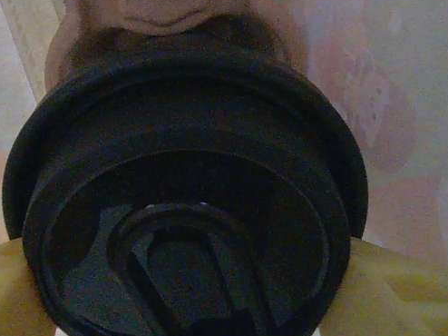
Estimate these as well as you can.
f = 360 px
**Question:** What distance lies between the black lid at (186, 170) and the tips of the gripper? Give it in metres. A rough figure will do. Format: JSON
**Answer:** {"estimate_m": 0.03}

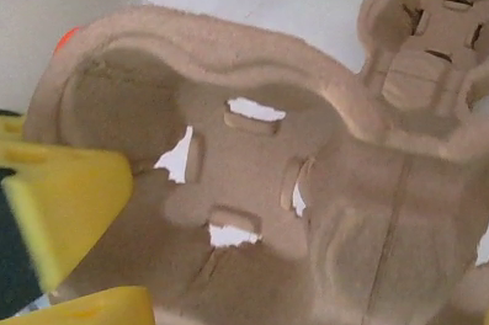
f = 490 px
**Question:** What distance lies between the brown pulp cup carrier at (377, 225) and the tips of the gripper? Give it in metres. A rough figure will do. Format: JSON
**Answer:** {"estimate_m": 0.03}

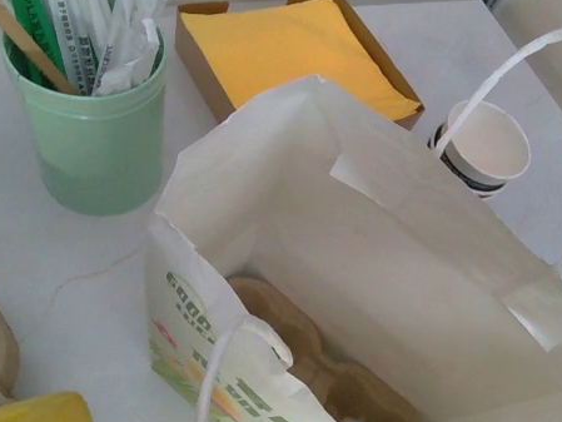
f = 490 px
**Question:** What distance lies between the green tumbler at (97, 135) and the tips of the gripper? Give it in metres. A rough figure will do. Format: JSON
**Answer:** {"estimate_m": 0.32}

